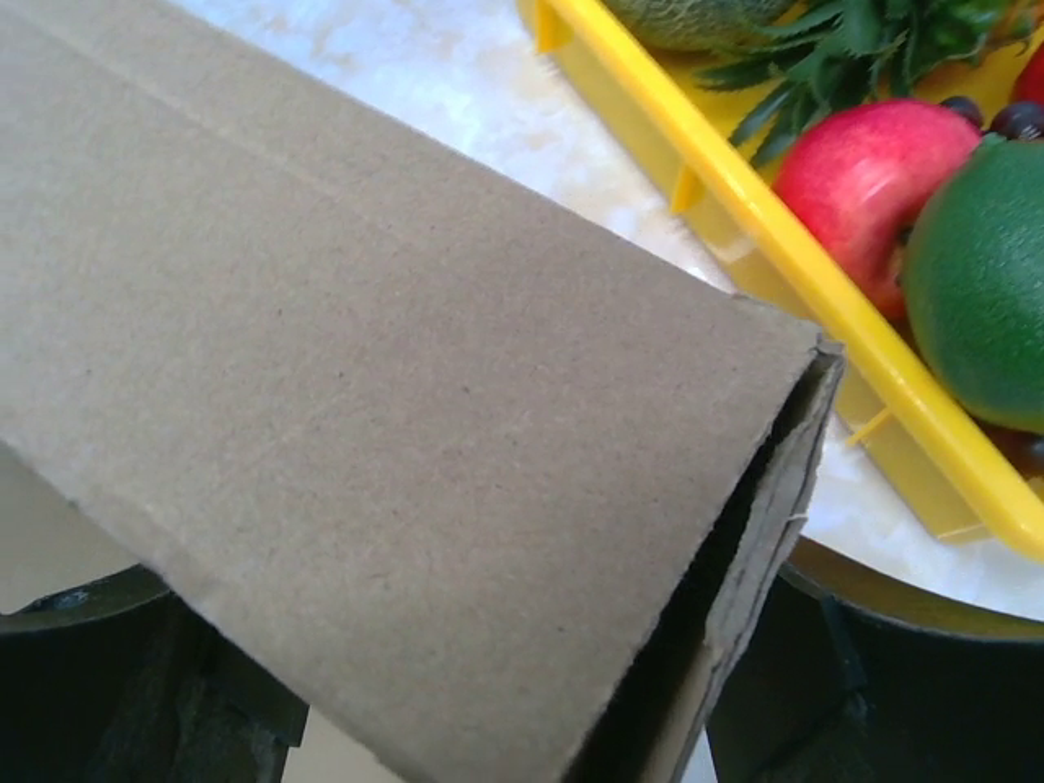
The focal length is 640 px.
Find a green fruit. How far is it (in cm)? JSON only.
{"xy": [973, 269], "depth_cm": 16.9}
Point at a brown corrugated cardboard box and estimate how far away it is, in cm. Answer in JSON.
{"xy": [468, 464], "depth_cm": 7.1}
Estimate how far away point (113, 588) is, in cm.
8.0
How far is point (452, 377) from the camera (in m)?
0.077
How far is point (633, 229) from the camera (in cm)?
29.7
